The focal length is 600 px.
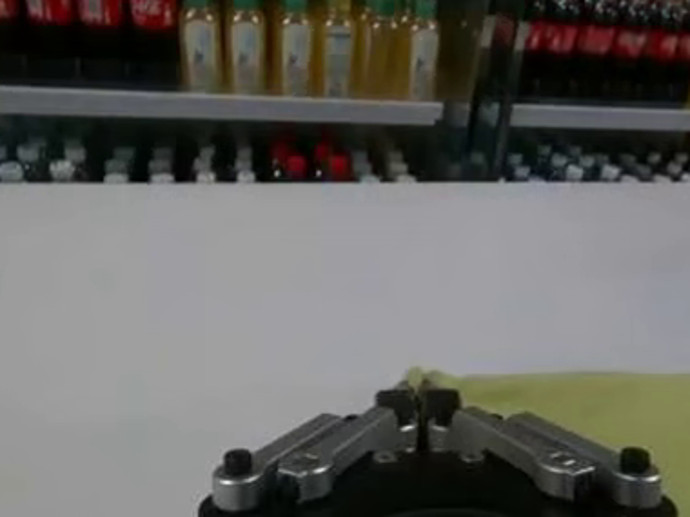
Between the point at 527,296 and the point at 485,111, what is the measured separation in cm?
64.2

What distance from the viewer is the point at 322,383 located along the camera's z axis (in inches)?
11.87

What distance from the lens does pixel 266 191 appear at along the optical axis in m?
0.49

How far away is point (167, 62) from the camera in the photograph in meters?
0.93

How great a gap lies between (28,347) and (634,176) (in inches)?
49.04

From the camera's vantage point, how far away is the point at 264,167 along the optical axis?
109.8 cm

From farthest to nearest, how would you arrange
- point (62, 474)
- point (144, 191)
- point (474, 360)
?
point (144, 191) > point (474, 360) > point (62, 474)

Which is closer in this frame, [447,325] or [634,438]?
[634,438]

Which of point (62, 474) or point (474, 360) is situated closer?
point (62, 474)

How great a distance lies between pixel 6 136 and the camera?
41.12 inches

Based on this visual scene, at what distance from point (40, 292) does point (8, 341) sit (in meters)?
0.04

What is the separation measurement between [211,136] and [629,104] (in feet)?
2.61

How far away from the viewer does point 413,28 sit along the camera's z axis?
977 millimetres

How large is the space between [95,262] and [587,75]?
979mm

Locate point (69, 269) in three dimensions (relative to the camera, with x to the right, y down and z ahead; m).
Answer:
(-0.166, 0.007, 0.372)

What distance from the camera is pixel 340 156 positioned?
106.0 centimetres

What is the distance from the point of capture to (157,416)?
0.903ft

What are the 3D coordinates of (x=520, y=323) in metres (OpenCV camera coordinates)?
(0.106, 0.039, 0.357)

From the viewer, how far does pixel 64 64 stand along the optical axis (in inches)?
35.60

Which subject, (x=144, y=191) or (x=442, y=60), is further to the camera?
(x=442, y=60)

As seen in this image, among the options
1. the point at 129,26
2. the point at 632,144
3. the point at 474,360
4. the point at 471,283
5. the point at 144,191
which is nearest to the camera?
the point at 474,360

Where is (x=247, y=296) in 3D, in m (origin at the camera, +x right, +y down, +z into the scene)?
(-0.057, 0.023, 0.361)

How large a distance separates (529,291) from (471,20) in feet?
2.17
